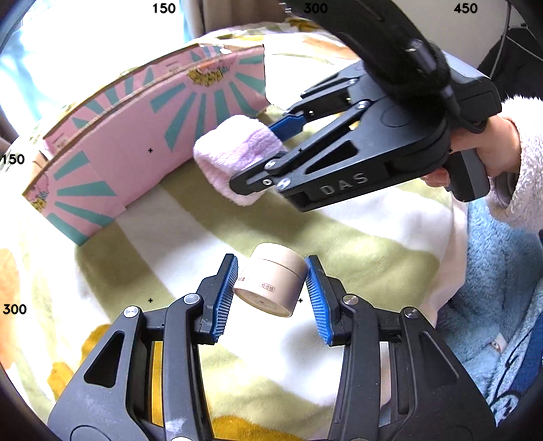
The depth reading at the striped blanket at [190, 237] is 18.7 cm.
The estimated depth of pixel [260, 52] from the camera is 20.3 cm.
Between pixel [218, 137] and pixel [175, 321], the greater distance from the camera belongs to pixel [218, 137].
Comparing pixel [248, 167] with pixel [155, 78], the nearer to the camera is pixel [248, 167].
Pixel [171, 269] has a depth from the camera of 16.8 cm.
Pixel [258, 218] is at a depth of 19.7 cm.
